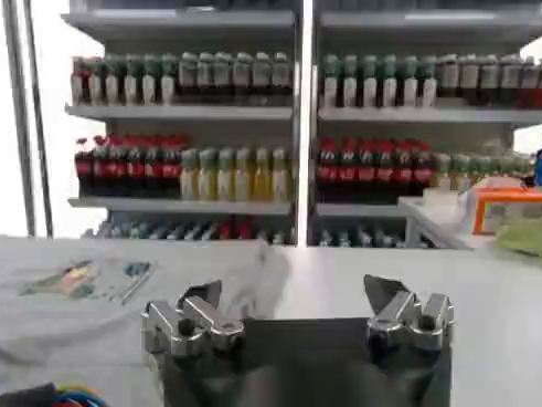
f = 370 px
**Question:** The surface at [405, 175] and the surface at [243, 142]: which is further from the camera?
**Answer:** It's the surface at [243, 142].

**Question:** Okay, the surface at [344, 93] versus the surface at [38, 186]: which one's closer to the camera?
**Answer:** The surface at [344, 93] is the nearer one.

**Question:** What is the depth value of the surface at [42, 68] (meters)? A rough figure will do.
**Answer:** Estimated at 2.1 m.

